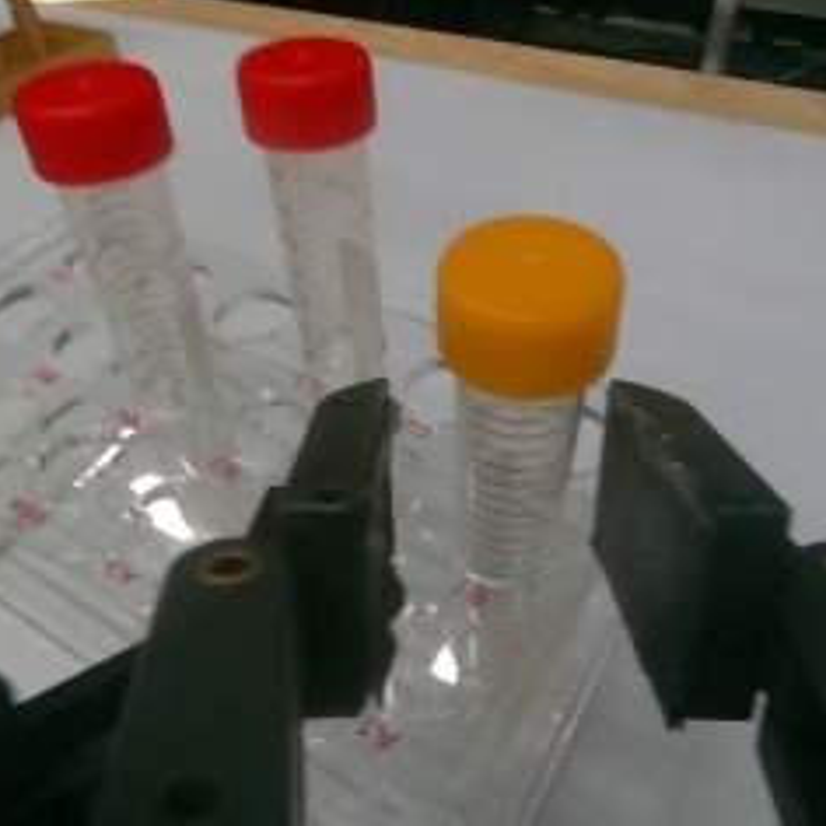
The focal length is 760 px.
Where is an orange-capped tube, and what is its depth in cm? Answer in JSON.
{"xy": [530, 267], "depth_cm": 8.2}
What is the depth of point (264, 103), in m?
0.111
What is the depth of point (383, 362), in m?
0.155
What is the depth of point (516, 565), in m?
0.096
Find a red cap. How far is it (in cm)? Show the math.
Location: (92, 106)
Opposite edges: (25, 145), (161, 100)
Apparent size = √((161 − 25)² + (145 − 100)²) = 143 px
Physical size ≈ 2.0 cm
Distance = focal length × physical size / apparent size = 760 × 2.0 / 143 = 10.6 cm
